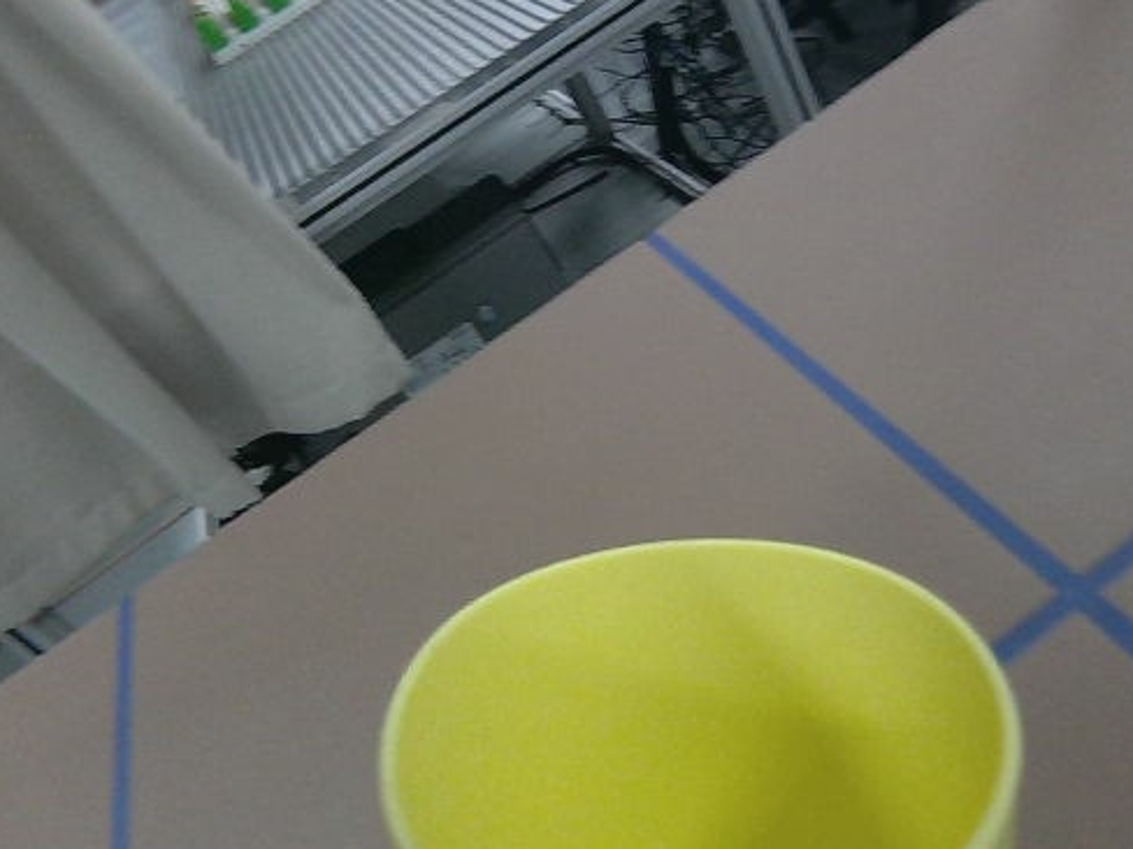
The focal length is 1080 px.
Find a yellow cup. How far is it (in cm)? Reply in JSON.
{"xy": [711, 659], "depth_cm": 16.1}
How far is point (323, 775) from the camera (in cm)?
46.5
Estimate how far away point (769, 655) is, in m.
0.16
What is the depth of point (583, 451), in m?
0.54
